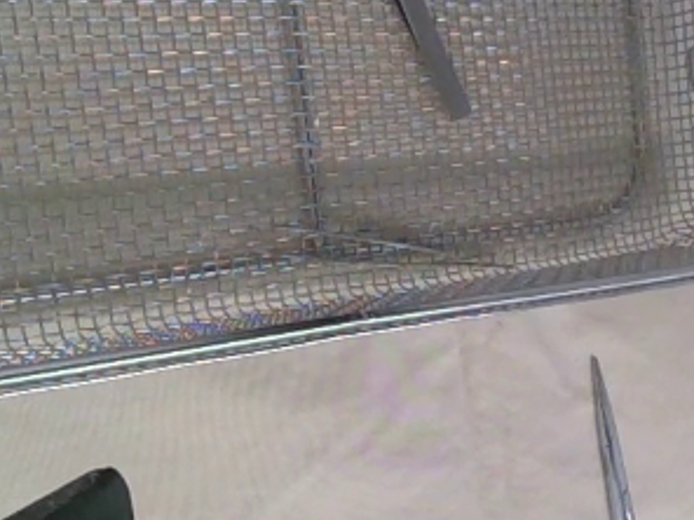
The direct distance between the surface at (5, 144) and the surface at (76, 270) works out to 4 centimetres.
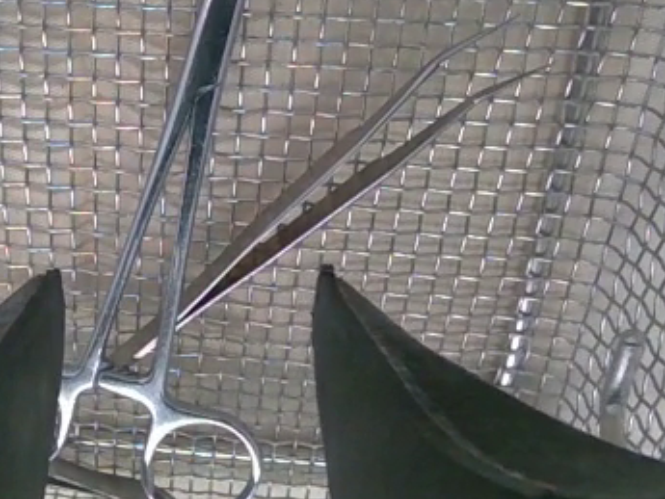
The direct distance between the surface at (515, 469) and the surface at (241, 419) works out to 14 centimetres.
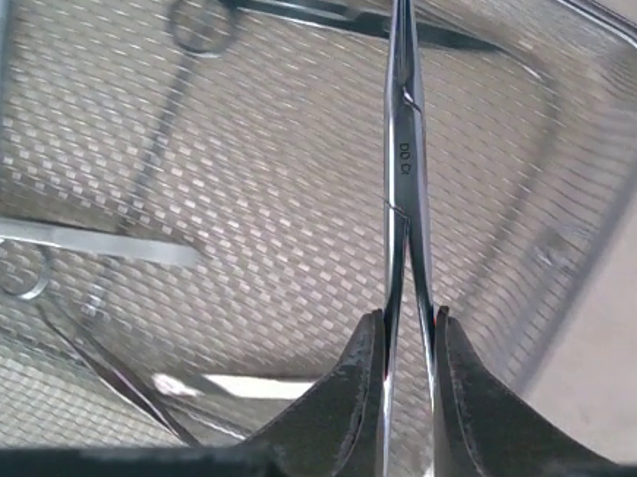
The direct distance between the surface at (174, 433) and the surface at (223, 337) works out to 5 centimetres.
